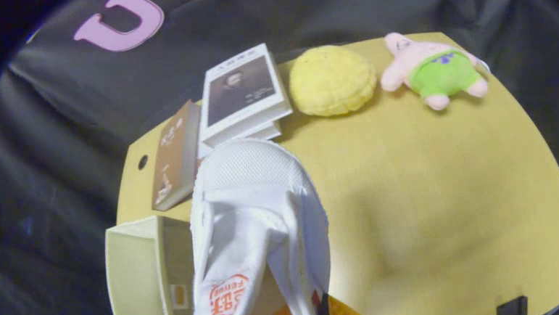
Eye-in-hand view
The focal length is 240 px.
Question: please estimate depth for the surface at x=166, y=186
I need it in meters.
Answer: About 0.484 m.

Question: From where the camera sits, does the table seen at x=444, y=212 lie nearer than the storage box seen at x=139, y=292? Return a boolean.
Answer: True

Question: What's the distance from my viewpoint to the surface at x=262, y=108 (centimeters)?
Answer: About 38.8 cm.

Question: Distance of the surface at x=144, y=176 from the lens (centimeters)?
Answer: About 67.8 cm.

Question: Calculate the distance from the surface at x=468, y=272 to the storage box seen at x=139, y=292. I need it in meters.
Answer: About 0.584 m.

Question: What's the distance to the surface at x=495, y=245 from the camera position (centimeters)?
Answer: About 20.9 cm.

